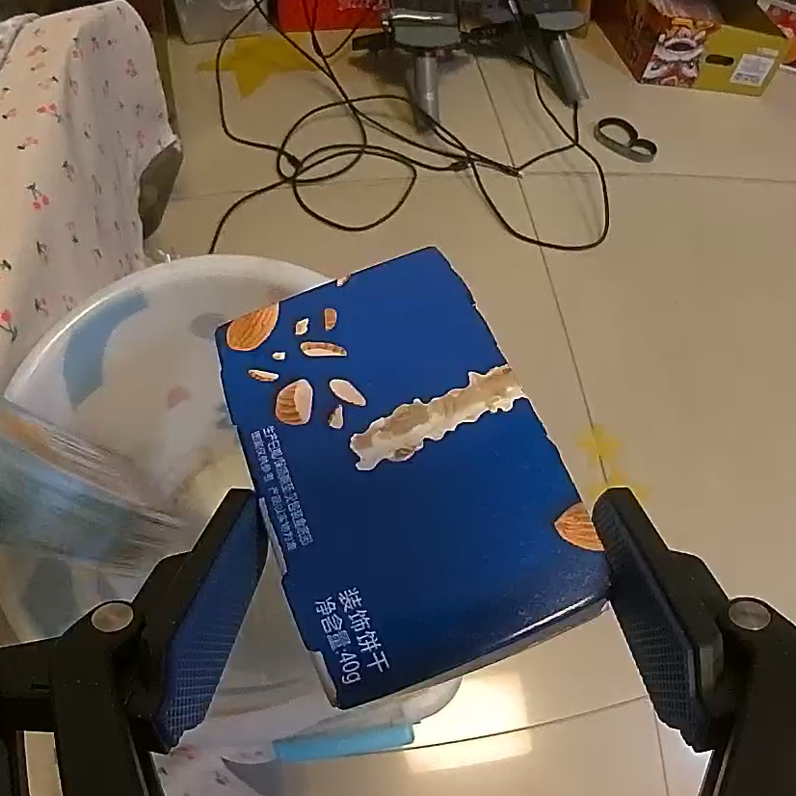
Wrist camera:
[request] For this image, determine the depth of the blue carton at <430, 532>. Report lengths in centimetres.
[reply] 10.6 cm.
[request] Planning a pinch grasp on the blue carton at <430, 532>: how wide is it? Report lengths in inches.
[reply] 2.2 in.
